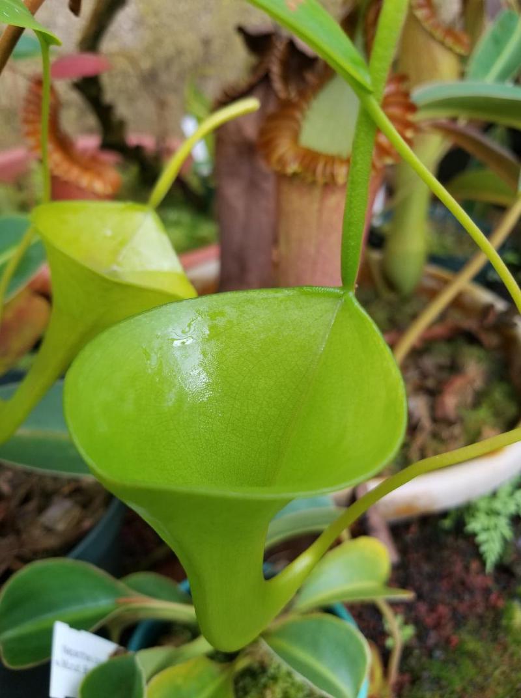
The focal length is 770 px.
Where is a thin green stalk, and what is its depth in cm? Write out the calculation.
Position in the image: (45, 116)
Edge pixels: (38, 32), (45, 202)
Size in the image = sqrt((45 - 38)^2 + (202 - 32)^2) = 170 px
True size: about 5.0 cm
Depth = focal length * true size / size in the image = 770 * 5.0 / 170 = 22.6 cm
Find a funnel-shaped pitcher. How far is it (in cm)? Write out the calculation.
Position in the image: (235, 430)
Edge pixels: (163, 536), (330, 288)
Size in the image = sqrt((330 - 163)^2 + (536 - 288)^2) = 299 px
True size: about 7.7 cm
Depth = focal length * true size / size in the image = 770 * 7.7 / 299 = 19.8 cm
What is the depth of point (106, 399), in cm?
18.7
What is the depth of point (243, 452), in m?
0.208
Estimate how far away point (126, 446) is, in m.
0.189
